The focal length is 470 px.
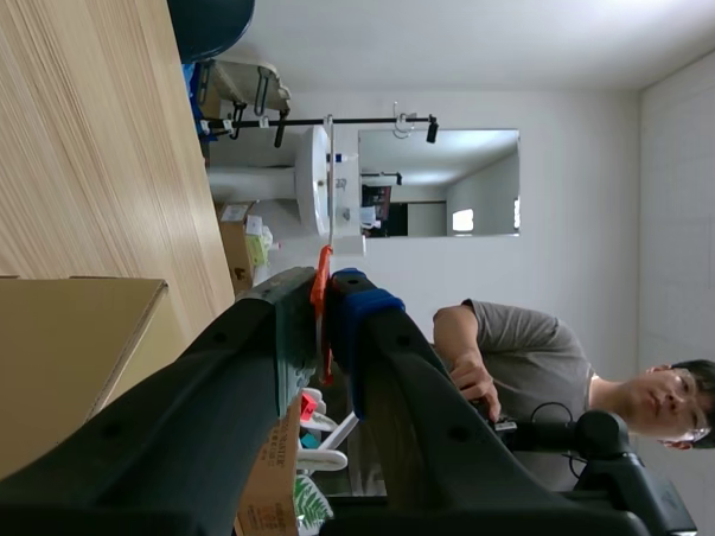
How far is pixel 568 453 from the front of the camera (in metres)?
0.96

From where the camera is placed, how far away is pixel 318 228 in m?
2.33

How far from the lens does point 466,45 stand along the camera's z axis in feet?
6.57

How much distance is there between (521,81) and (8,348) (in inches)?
103.60

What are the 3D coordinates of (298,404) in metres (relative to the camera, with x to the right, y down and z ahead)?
(-0.094, 0.217, 0.735)

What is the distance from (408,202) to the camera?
2.74 m

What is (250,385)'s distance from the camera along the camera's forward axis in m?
0.09

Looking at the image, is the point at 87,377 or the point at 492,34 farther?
the point at 492,34

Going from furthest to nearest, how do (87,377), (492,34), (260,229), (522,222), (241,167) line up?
(522,222) → (241,167) → (260,229) → (492,34) → (87,377)

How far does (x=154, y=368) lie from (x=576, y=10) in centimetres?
205.4

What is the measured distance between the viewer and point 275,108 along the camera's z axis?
7.389 ft

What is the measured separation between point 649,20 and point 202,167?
2009mm

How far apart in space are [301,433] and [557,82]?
2.37 m

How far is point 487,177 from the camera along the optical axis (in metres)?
2.66

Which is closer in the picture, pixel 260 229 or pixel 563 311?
pixel 260 229

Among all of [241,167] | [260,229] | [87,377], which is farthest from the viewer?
[241,167]

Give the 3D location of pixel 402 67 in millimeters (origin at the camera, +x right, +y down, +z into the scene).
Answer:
(218, -971, 2228)

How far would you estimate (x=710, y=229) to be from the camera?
2.05 m

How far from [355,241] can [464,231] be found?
76.2 centimetres

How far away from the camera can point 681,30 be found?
6.040 feet

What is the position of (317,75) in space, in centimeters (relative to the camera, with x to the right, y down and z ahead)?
(-20.2, -96.7, 232.4)

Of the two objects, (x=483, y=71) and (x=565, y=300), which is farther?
(x=565, y=300)

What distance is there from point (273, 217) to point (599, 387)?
71.56 inches
